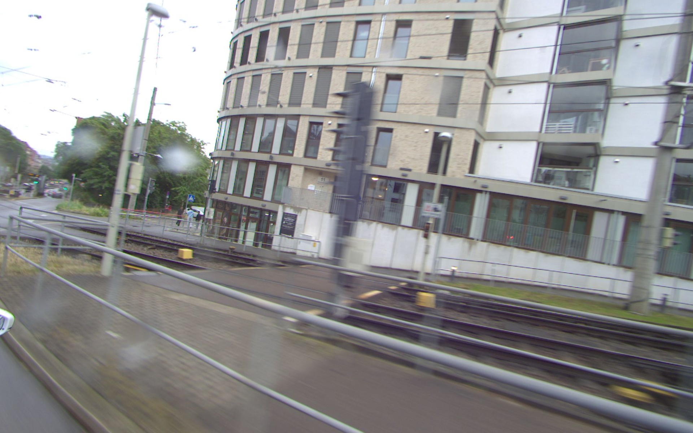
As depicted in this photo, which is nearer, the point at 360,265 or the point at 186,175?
the point at 360,265

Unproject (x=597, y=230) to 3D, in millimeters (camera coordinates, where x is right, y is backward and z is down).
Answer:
(11556, -16475, 183)

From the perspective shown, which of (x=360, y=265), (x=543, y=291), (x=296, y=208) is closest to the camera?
(x=360, y=265)

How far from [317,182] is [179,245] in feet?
27.2

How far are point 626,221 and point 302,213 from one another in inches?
602

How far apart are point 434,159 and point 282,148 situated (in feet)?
30.2

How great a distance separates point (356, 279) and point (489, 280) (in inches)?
481

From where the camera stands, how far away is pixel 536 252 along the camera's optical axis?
16924 mm

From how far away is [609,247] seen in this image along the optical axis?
1634 centimetres

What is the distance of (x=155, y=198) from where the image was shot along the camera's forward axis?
2071 inches

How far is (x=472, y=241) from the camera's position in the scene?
1557 centimetres

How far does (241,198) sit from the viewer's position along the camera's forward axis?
23.4m

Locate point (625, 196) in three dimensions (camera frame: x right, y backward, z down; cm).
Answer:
(1355, -1738, -141)

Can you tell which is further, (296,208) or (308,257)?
(296,208)

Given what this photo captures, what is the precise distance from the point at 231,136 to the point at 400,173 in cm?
1281

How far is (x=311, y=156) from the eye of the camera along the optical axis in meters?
20.9

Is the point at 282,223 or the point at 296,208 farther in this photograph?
the point at 296,208

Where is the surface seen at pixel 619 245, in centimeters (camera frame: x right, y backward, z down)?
(1236, -1620, 84)

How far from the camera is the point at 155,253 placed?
1283 centimetres

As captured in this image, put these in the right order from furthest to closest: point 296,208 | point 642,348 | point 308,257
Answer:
point 296,208
point 308,257
point 642,348

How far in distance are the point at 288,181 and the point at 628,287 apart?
17.3 m

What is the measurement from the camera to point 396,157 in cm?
1898

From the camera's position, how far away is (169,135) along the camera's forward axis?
189 feet
